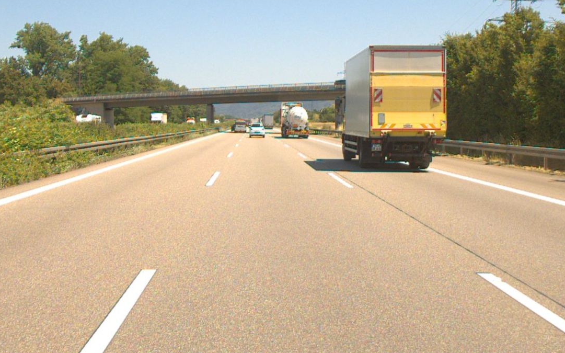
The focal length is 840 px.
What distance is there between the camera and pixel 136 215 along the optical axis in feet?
45.5

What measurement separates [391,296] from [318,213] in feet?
21.9

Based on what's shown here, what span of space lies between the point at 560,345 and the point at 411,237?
17.9ft

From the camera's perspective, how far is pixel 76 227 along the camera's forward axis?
12207 millimetres

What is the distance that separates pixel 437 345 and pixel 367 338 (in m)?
0.49

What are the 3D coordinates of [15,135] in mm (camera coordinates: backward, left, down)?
(-21786, 6904, -1014)

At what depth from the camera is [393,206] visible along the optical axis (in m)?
15.7

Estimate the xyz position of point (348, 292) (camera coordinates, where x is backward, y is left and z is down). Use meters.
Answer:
(-7.61, -0.59, 0.98)

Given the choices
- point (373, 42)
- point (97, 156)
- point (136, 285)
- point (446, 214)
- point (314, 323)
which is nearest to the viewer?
point (314, 323)

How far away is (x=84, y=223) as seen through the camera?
41.7 feet

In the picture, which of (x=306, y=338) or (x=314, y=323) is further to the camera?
(x=314, y=323)

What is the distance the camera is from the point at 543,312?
696 cm

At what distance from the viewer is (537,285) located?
26.6 ft

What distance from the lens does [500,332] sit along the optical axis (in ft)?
20.9

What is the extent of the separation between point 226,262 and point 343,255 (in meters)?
1.40

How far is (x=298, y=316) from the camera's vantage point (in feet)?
22.1

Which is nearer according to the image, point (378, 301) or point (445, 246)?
point (378, 301)

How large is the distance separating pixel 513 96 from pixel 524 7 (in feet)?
15.2

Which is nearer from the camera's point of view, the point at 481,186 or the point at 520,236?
the point at 520,236

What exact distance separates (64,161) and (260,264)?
17.8m

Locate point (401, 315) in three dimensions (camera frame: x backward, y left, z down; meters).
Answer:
(-6.93, -0.96, 1.07)

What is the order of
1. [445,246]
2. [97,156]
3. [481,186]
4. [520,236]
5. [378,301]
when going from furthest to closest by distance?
[97,156], [481,186], [520,236], [445,246], [378,301]

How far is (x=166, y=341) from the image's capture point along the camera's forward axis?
5963 millimetres
